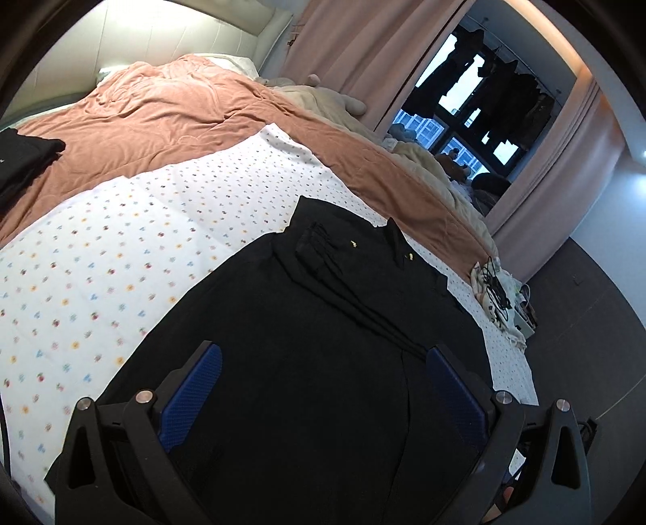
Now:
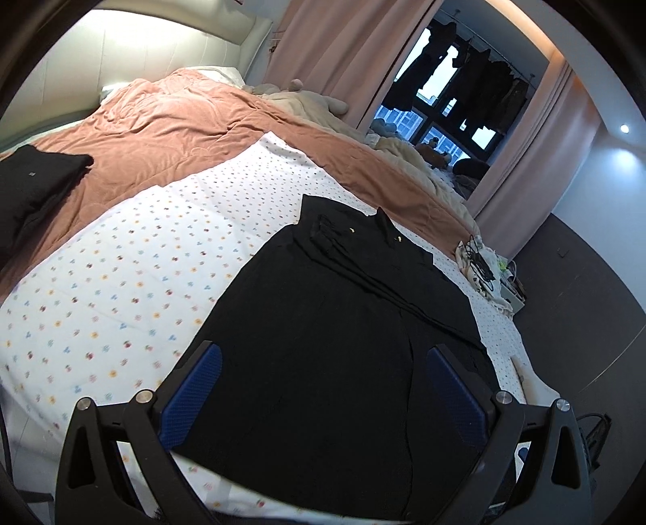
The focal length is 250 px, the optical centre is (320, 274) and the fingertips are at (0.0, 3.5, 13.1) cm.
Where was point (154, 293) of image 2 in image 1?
[78, 315]
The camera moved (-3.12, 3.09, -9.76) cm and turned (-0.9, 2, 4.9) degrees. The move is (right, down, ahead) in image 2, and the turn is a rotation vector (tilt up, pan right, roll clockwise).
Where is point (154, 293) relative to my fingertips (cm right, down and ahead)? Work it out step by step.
In image 1: (78, 315)
Lens distortion: too large to triangulate
Depth ≈ 22.7 cm
Right of the camera ≈ -18.1 cm
Down from the camera ≈ 2.1 cm
Offset = (right, down, depth) − fingertips = (-18.1, 2.1, 22.7) − (0.0, 3.5, 13.1) = (-18.1, -1.4, 9.6) cm
Is that point where the fingertips would close? no
